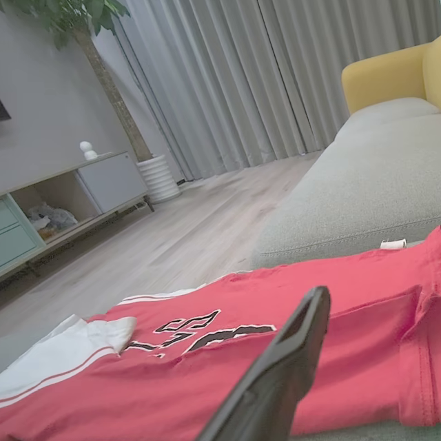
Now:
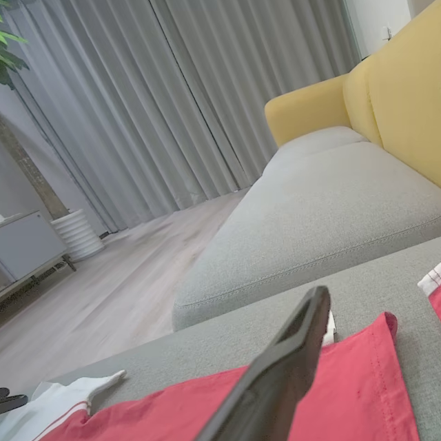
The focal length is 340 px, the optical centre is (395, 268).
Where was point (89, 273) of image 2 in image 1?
[165, 216]
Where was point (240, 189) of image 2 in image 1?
[308, 152]
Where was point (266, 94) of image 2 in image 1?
[344, 60]
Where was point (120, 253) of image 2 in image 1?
[194, 200]
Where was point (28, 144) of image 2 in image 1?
[123, 88]
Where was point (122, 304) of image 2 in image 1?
[194, 248]
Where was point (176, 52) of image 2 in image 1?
[264, 9]
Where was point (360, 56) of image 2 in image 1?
out of view
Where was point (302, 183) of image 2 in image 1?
[380, 149]
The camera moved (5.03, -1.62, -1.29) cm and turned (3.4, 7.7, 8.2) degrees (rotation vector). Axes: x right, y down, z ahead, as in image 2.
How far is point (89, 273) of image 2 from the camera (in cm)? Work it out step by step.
Match in image 1: (165, 216)
Lens distortion: too large to triangulate
Estimated depth ≈ 223.9 cm
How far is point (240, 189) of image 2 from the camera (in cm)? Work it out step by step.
Match in image 1: (308, 152)
Lens distortion: small
Without the rotation = (308, 152) rotated by (-3.4, -7.7, -8.2) degrees = (244, 186)
Disparity in x = 244 - 240 = 4 px, too small to triangulate
Estimated depth ≈ 338.8 cm
